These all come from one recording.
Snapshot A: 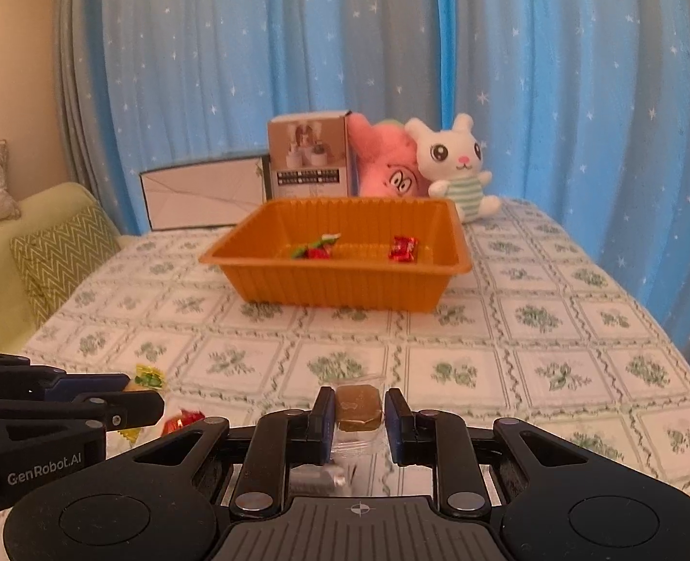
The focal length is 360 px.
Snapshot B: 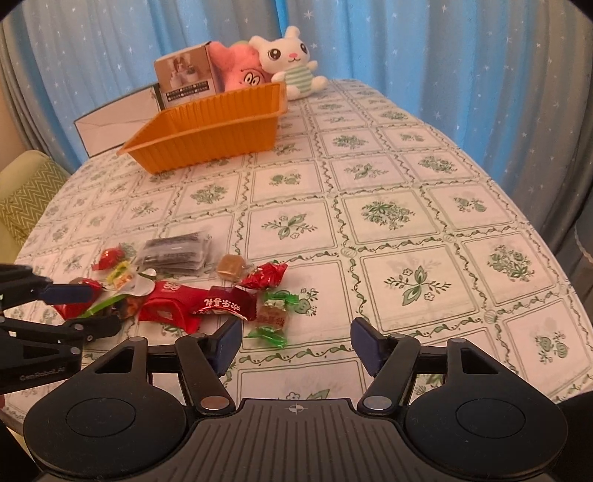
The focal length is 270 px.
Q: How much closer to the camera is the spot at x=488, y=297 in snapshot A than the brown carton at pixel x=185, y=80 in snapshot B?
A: 13.6 cm
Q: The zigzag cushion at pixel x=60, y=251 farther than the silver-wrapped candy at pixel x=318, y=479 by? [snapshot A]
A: around 78.3 cm
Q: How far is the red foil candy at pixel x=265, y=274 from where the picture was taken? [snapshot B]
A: around 21.5 cm
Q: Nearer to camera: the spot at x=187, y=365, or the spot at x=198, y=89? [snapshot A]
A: the spot at x=187, y=365
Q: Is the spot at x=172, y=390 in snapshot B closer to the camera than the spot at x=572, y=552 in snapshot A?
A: no
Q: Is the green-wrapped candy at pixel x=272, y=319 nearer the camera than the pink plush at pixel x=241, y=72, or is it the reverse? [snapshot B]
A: the green-wrapped candy
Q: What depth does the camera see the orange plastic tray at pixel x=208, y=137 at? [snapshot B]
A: around 35.9 cm
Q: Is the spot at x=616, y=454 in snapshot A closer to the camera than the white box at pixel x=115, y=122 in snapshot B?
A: yes
